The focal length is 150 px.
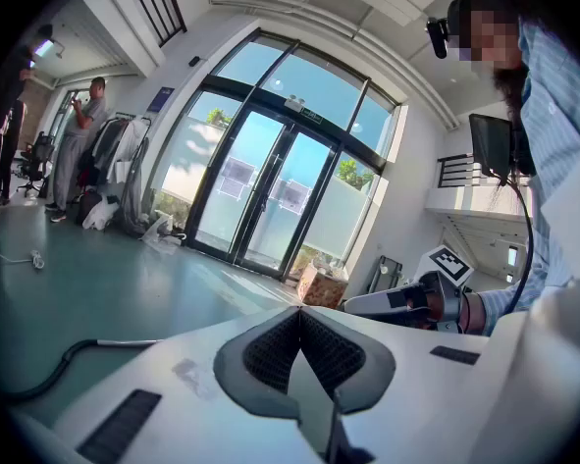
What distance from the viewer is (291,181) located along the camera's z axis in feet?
6.97

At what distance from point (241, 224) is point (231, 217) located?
0.19 m

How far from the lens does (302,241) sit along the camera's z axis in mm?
2215

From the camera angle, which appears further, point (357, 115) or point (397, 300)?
point (357, 115)

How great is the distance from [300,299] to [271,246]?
886 millimetres

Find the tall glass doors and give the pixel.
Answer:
(275, 201)

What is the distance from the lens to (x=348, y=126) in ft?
6.88

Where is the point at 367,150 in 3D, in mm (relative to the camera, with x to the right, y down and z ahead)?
(1337, -1431, 2203)

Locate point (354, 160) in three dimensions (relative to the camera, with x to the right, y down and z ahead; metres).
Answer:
(1.098, -1.235, 2.260)

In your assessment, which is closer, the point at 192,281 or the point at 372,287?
the point at 192,281

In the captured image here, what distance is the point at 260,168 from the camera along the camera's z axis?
201.7 cm

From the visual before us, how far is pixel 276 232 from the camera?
2196 millimetres

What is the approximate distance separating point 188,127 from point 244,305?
2.59 m

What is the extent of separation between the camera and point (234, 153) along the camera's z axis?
1919 millimetres

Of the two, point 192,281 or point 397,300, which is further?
point 192,281

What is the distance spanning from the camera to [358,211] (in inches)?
94.35

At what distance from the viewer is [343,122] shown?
2080 millimetres

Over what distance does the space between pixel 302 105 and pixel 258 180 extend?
1383 millimetres
